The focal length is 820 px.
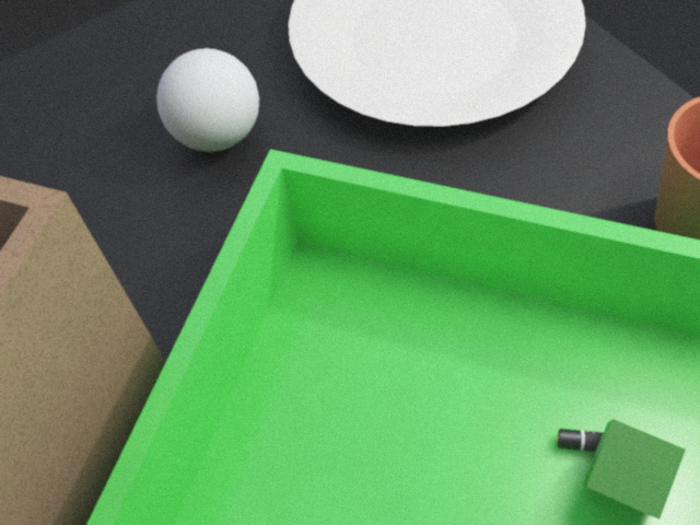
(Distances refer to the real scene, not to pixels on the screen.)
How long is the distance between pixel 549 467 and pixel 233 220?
9.73 inches

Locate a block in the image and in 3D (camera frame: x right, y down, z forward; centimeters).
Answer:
[634, 468], at (13.3, 9.6, 38.1)

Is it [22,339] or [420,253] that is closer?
[22,339]

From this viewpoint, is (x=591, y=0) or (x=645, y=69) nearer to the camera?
(x=645, y=69)

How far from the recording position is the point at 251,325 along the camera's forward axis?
464 mm

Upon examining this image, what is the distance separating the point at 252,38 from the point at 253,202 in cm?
22.9

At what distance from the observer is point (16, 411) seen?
0.332 metres

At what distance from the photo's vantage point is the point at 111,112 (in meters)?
0.589

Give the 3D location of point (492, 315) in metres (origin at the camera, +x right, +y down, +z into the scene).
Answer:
(0.083, 0.031, 0.474)

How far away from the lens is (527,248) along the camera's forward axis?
1.446ft

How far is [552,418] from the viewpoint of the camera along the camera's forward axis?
437 millimetres

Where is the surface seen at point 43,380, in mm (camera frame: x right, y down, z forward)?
(-130, 50, 345)

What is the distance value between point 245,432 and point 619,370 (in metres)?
0.208

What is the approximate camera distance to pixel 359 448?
1.429 feet

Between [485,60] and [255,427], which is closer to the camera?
[255,427]

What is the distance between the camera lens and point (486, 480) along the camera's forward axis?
16.60 inches

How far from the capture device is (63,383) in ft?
1.186

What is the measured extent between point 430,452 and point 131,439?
15.6cm

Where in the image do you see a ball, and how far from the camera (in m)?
(208, 100), 0.509 m
